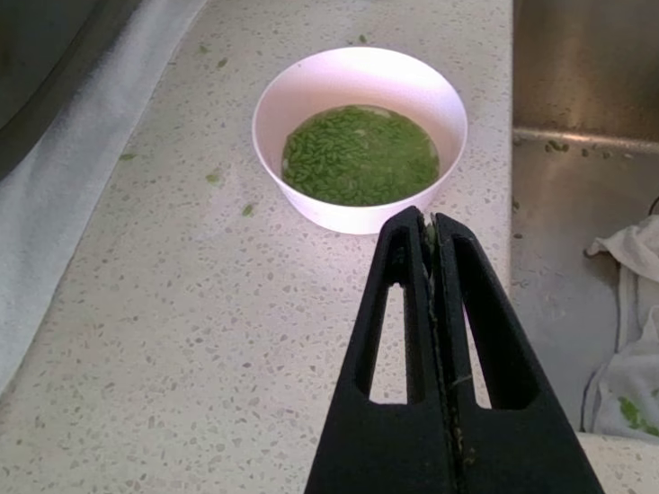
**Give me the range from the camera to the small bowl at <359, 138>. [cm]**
Around 33.8 centimeters.

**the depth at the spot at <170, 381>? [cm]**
Around 28.1 centimeters.

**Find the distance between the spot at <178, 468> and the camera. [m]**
Around 0.259 meters.

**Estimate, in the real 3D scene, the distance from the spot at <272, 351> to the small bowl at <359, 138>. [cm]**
Around 13.3 centimeters.

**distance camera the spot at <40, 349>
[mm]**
Around 295 millimeters.

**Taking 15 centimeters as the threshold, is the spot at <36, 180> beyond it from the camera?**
Yes.

